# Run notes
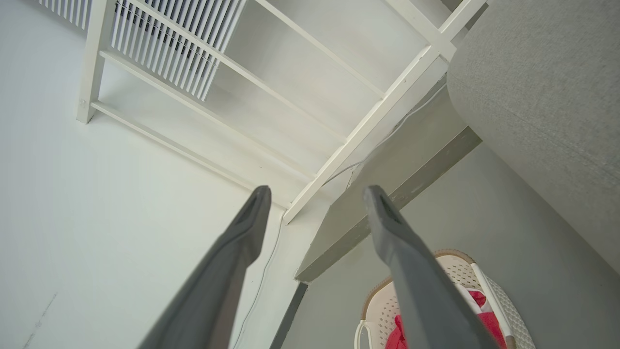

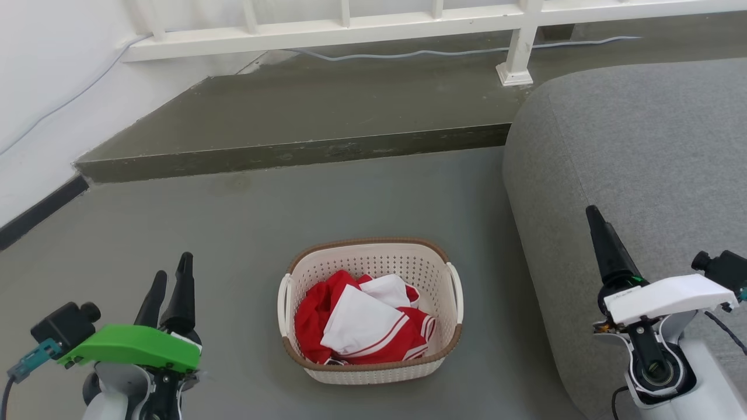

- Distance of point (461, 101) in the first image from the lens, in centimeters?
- 38.2cm.
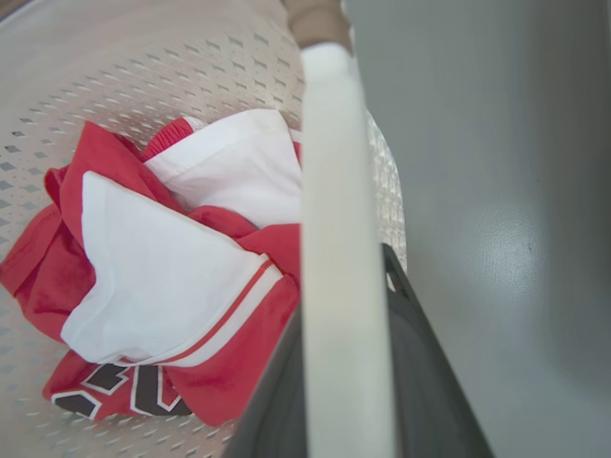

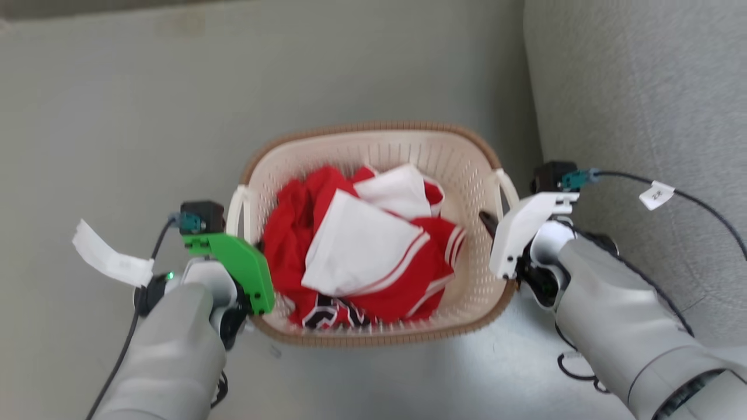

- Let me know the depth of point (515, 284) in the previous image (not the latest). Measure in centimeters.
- 18.0cm.
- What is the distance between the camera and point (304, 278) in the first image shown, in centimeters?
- 104.6cm.
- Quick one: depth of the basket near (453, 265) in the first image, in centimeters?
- 44.6cm.
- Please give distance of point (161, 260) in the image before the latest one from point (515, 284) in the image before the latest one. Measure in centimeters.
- 21.1cm.
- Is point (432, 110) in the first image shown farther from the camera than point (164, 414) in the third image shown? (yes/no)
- Yes.
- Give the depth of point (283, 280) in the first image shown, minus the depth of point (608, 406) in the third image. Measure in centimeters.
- 86.4cm.
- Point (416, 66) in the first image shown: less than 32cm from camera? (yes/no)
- No.
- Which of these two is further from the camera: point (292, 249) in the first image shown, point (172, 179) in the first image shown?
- Point (292, 249) in the first image shown.
